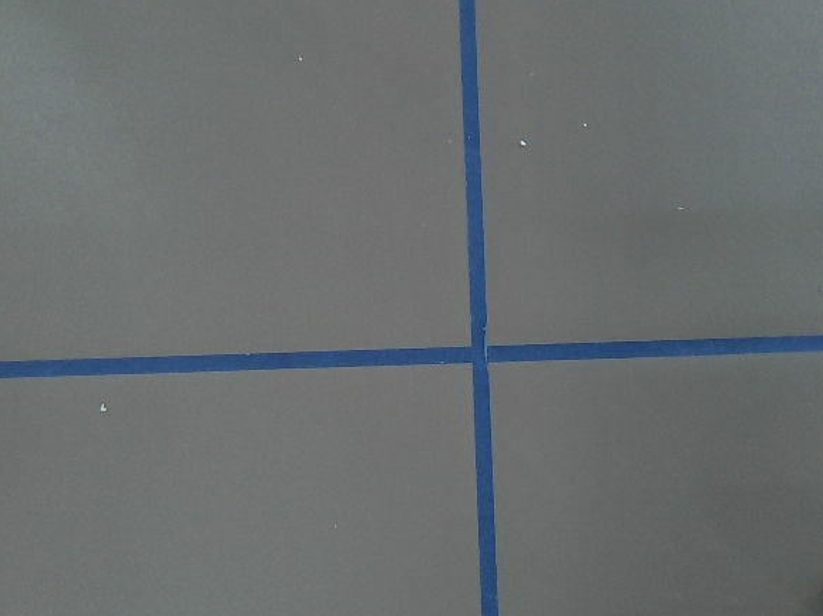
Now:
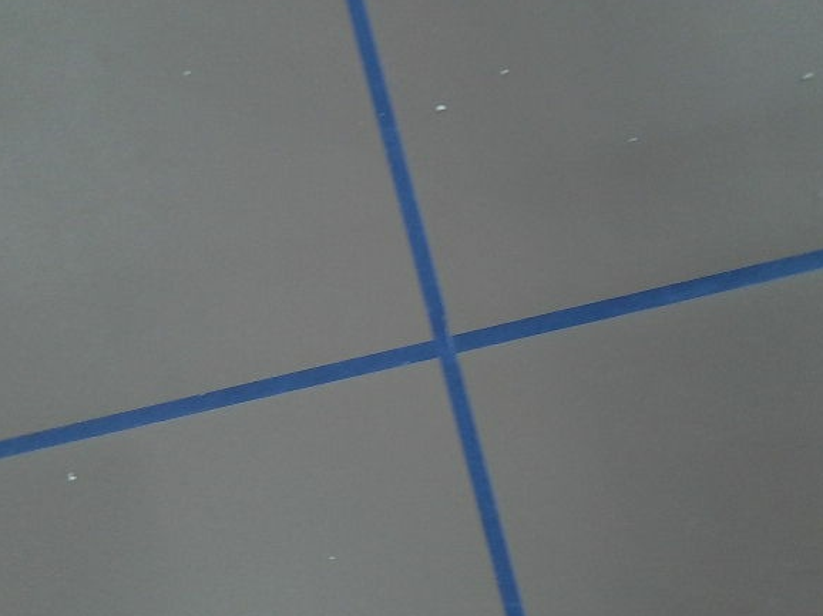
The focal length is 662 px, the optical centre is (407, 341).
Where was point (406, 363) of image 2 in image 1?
[442, 362]
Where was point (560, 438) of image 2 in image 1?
[565, 456]
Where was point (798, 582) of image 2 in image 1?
out of view
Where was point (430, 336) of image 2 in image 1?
[468, 342]
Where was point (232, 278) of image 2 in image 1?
[297, 252]
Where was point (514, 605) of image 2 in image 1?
[497, 596]
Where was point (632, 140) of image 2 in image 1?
[677, 208]
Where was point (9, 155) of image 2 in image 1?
[104, 92]
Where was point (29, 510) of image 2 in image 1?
[55, 430]
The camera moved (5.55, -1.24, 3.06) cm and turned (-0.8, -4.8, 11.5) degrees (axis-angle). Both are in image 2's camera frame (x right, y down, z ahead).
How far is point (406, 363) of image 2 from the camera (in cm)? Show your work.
In image 1: (442, 362)
Lens distortion: small
With the camera's turn undone = (442, 362) rotated by (0.8, 4.8, -11.5) degrees = (500, 340)
Shift in x = 500 - 406 = 94 px
Pixels from centre = 500 - 407 = 93 px
Depth = (focal length * move right - pixels from centre * move ahead) / shift = (662 * 5.55 - 93 * 3.06) / 94 = (3674.1 - 284.58) / 94 = 3389.52 / 94 = 36.1 cm
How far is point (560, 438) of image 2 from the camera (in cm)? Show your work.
In image 1: (565, 456)
Lens distortion: small
With the camera's turn undone = (565, 456) rotated by (0.8, 4.8, -11.5) degrees = (644, 409)
Shift in x = 644 - 560 = 84 px
Pixels from centre = 644 - 407 = 237 px
Depth = (focal length * move right - pixels from centre * move ahead) / shift = (662 * 5.55 - 237 * 3.06) / 84 = (3674.1 - 725.22) / 84 = 2948.88 / 84 = 35.1 cm
